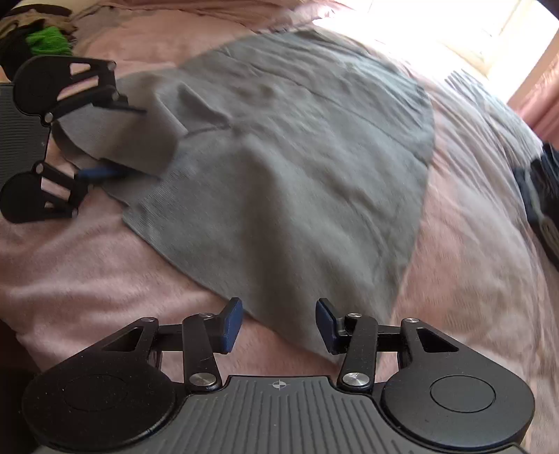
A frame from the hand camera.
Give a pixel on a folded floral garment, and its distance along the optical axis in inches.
can't see any folded floral garment
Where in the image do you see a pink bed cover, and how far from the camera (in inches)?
(x=87, y=265), 7.3 inches
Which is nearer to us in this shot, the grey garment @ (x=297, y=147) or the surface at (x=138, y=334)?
the surface at (x=138, y=334)
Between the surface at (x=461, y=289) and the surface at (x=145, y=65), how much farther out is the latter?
about 5.1 inches
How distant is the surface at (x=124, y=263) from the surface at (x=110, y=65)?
about 6.7 inches
